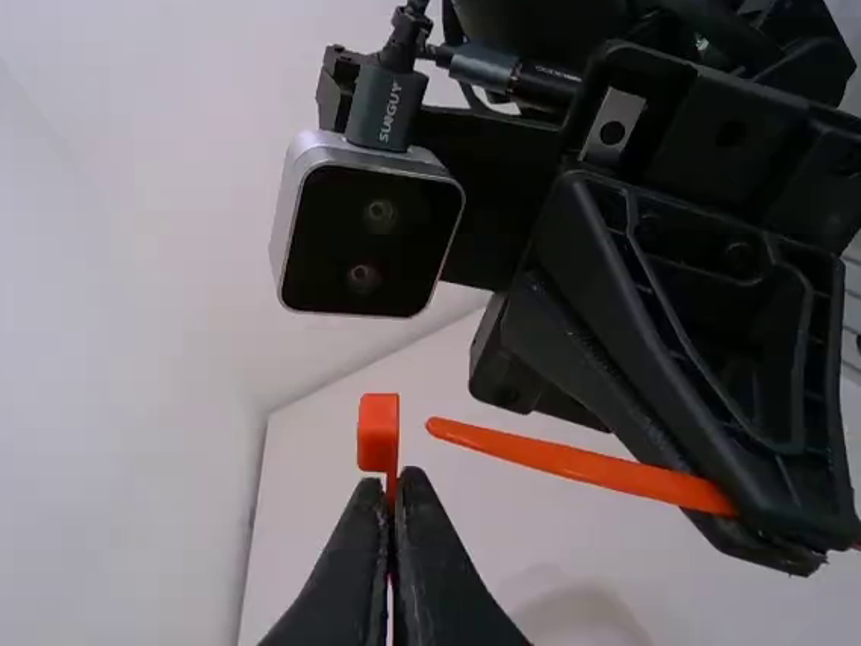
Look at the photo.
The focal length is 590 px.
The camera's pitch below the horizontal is 27 deg.
